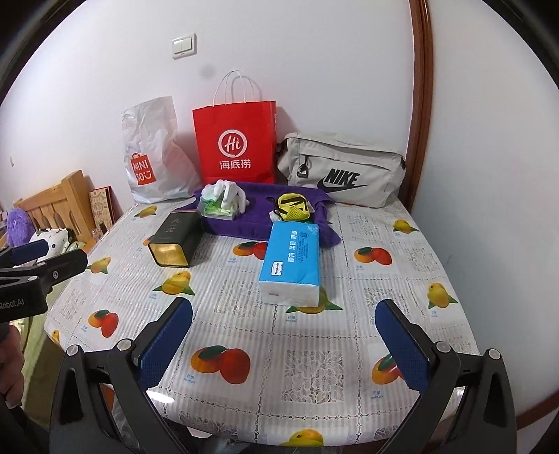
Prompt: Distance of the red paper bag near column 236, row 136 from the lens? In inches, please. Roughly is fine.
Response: 22 in

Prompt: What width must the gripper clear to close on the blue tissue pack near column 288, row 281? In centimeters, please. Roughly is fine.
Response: 8 cm

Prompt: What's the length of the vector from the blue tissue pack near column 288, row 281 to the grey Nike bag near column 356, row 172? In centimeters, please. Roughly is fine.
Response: 39 cm

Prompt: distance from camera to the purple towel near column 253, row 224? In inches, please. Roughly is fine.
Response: 18 in

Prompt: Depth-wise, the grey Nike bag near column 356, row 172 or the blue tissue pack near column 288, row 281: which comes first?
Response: The blue tissue pack

